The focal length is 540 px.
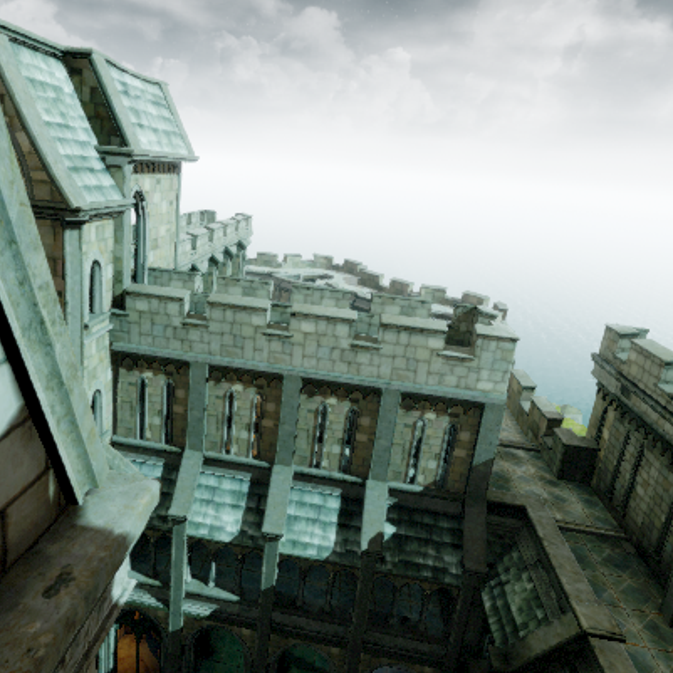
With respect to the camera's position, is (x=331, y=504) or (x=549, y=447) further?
(x=549, y=447)

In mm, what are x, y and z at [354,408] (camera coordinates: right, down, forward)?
(485, 2358, 18052)

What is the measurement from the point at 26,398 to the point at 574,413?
204 feet

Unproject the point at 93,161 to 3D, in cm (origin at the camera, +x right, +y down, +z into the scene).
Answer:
(-752, -538, 1553)

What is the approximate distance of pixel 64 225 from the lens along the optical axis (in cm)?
1392

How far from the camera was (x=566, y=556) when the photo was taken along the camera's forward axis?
16476 millimetres

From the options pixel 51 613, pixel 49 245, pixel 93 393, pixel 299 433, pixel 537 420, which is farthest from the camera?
pixel 537 420

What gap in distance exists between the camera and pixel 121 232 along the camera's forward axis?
55.2ft

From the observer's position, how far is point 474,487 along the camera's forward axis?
18.4 meters

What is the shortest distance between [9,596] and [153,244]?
1985cm

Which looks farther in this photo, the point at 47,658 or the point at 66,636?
the point at 66,636

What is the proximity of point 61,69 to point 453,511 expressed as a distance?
19016 millimetres

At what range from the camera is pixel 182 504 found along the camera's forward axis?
702 inches

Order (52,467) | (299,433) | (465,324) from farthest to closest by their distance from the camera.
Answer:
(465,324), (299,433), (52,467)

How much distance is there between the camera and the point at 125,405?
18.5 m

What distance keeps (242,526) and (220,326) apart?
22.7 feet

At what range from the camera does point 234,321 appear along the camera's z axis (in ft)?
56.4

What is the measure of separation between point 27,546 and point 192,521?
56.0 feet

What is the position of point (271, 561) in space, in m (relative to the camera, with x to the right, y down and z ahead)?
(-2.31, 7.54, 18.12)

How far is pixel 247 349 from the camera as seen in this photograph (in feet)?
57.2

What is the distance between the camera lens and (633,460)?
63.0 ft

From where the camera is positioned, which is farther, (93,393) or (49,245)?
(93,393)

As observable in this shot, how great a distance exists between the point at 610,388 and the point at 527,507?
5587mm
